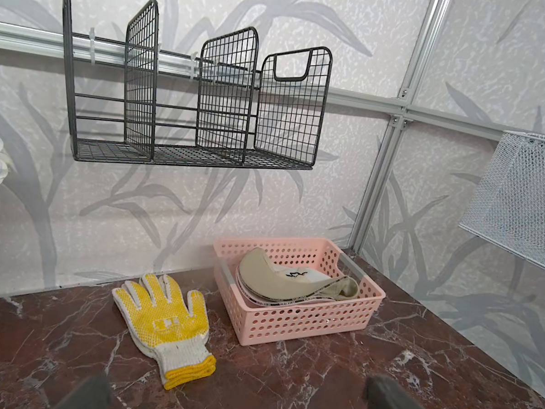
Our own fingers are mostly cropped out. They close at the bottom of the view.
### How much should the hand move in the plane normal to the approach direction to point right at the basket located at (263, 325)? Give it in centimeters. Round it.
5 cm right and 29 cm down

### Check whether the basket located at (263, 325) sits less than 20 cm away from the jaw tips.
nope

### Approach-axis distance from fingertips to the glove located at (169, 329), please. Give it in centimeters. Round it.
31 cm

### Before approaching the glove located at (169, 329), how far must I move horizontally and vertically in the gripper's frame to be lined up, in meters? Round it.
0.11 m left and 0.29 m down

